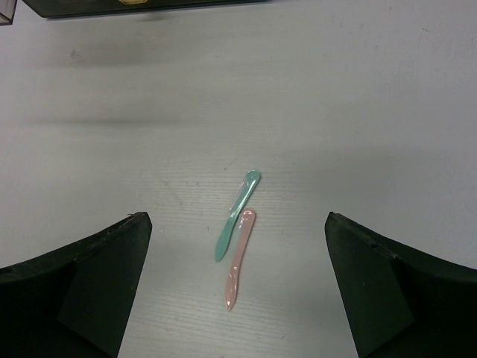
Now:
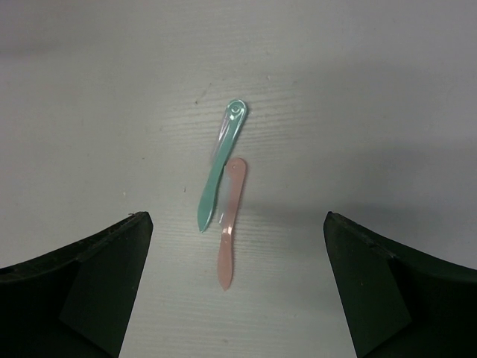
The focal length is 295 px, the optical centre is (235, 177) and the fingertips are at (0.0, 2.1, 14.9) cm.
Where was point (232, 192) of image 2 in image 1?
[243, 233]
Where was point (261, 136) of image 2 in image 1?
[267, 196]
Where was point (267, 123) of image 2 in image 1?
[273, 187]
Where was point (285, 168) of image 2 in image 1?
[283, 220]
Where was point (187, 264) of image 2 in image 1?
[200, 288]
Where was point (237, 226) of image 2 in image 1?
[244, 258]
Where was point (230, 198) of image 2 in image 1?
[241, 238]
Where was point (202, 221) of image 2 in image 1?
[218, 254]
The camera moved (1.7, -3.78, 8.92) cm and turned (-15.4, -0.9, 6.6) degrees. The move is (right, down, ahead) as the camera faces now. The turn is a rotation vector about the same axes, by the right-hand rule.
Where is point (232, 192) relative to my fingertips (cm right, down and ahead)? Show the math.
Match in image 1: (243, 233)
Lens distortion: small
Corrected for the turn = (243, 233) rotated by (15.4, 0.9, -6.6) degrees = (249, 152)
Parallax in y = 152 - 192 = -40 px
Pixels from centre = 152 - 177 = -25 px
Depth = (focal length * move down - pixels from centre * move ahead) / parallax = (295 * (-3.78) - (-25) * 8.92) / (-40) = (-1115.1 - (-223)) / (-40) = -892.1 / (-40) = 22.3 cm
Right of the camera = (x - centre x) * depth / focal length = (232 - 235) * 22.3 / 295 = -0.2 cm
Down from the camera = (y - centre y) * depth / focal length = (192 - 177) * 22.3 / 295 = 1.1 cm
From the fingertips = (right, down, depth) - fingertips = (-0.2, 1.1, 22.3) - (0.0, 2.1, 14.9) = (-0.2, -1.0, 7.4) cm
Would the fingertips close on that exact spot? no
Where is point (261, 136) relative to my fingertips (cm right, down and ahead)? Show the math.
Match in image 1: (267, 196)
Lens distortion: small
Corrected for the turn = (267, 196) rotated by (15.4, 0.9, -6.6) degrees = (270, 112)
Parallax in y = 112 - 136 = -24 px
Pixels from centre = 112 - 177 = -65 px
Depth = (focal length * move down - pixels from centre * move ahead) / parallax = (295 * (-3.78) - (-65) * 8.92) / (-24) = (-1115.1 - (-579.8)) / (-24) = -535.3 / (-24) = 22.3 cm
Right of the camera = (x - centre x) * depth / focal length = (261 - 235) * 22.3 / 295 = 2.0 cm
Down from the camera = (y - centre y) * depth / focal length = (136 - 177) * 22.3 / 295 = -3.1 cm
From the fingertips = (right, down, depth) - fingertips = (2.0, -3.1, 22.3) - (0.0, 2.1, 14.9) = (2.0, -5.2, 7.4) cm
Would the fingertips close on that exact spot? no
